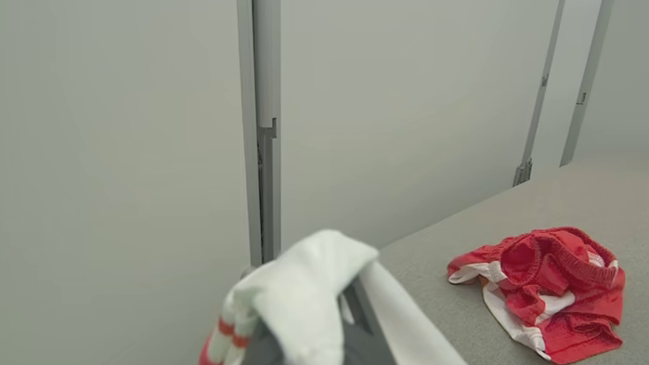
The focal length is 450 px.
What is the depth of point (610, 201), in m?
0.799
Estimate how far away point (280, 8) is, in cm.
67.8
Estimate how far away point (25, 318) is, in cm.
56.8
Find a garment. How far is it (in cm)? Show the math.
Location: (549, 272)
Opposite edges: (493, 316), (623, 272)
Apparent size = √((623 − 493)² + (316 − 272)²) = 137 px
Actual size ≈ 13.8 cm
Depth = focal length × actual size / apparent size = 450 × 13.8 / 137 = 45.3 cm
